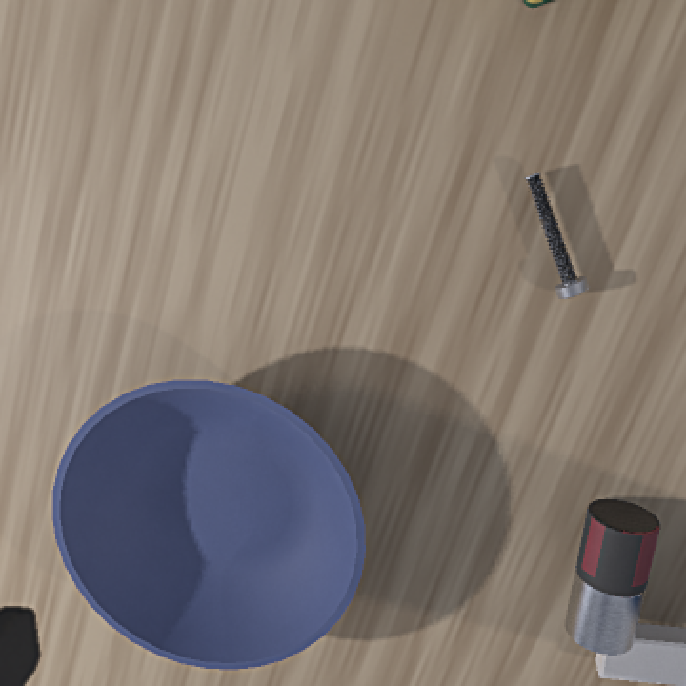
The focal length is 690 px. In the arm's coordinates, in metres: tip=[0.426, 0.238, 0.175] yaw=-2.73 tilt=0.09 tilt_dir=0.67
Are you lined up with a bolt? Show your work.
Bolt: pixel (555, 242)
Where the gripper would land: (454, 351)
Error right in the image ≈ 0.034 m
Error up in the image ≈ 0.041 m
Image right, in the arm's axes = (cos(yaw), sin(yaw)) = (cos(-2.73), sin(-2.73)) = (-0.916, -0.400)
Image up, in the arm's axes = (-sin(yaw), cos(yaw)) = (0.400, -0.916)
Move = error right · image right + error up · image up = 0.034 · (-0.916, -0.400) + 0.041 · (0.400, -0.916) = (-0.015, -0.051) m
Goal = tip + move = (0.426, 0.238) + (-0.015, -0.051) = (0.411, 0.187) m
Distance to move = √((-0.015)² + (-0.051)²) = 0.053 m
Lined up (within 0.02 m)? 0.053 ≥ 0.02, so no
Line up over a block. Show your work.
Block: pixel (652, 658)
Where the gripper would land: (454, 351)
Error right in the image ≈ 0.079 m
Error up in the image ≈ -0.117 m
Image right, in the arm's axes = (cos(yaw), sin(yaw)) = (cos(-2.73), sin(-2.73)) = (-0.916, -0.400)
Image up, in the arm's axes = (-sin(yaw), cos(yaw)) = (0.400, -0.916)
Move = error right · image right + error up · image up = 0.079 · (-0.916, -0.400) + (-0.117) · (0.400, -0.916) = (-0.119, 0.076) m
Goal = tip + move = (0.426, 0.238) + (-0.119, 0.076) = (0.307, 0.314) m
Distance to move = √((-0.119)² + 0.076²) = 0.141 m
Lined up to begin with (within 0.02 m)? 0.141 ≥ 0.02, so no
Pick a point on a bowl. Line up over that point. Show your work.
Bowl: pixel (208, 524)
Where the gripper would land: (454, 351)
Error right in the image ≈ -0.096 m
Error up in the image ≈ -0.074 m
Image right, in the arm's axes = (cos(yaw), sin(yaw)) = (cos(-2.73), sin(-2.73)) = (-0.916, -0.400)
Image up, in the arm's axes = (-sin(yaw), cos(yaw)) = (0.400, -0.916)
Move = error right · image right + error up · image up = -0.096 · (-0.916, -0.400) + (-0.074) · (0.400, -0.916) = (0.058, 0.106) m
Goal = tip + move = (0.426, 0.238) + (0.058, 0.106) = (0.484, 0.344) m
Distance to move = √(0.058² + 0.106²) = 0.121 m
Lined up to begin with (within 0.02 m)? 0.121 ≥ 0.02, so no
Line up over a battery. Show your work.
Battery: pixel (610, 576)
Where the gripper would land: (454, 351)
Error right in the image ≈ 0.057 m
Error up in the image ≈ -0.074 m
Image right, in the arm's axes = (cos(yaw), sin(yaw)) = (cos(-2.73), sin(-2.73)) = (-0.916, -0.400)
Image up, in the arm's axes = (-sin(yaw), cos(yaw)) = (0.400, -0.916)
Move = error right · image right + error up · image up = 0.057 · (-0.916, -0.400) + (-0.074) · (0.400, -0.916) = (-0.082, 0.045) m
Goal = tip + move = (0.426, 0.238) + (-0.082, 0.045) = (0.344, 0.283) m
Distance to move = √((-0.082)² + 0.045²) = 0.094 m
Lined up to begin with (within 0.02 m)? 0.094 ≥ 0.02, so no
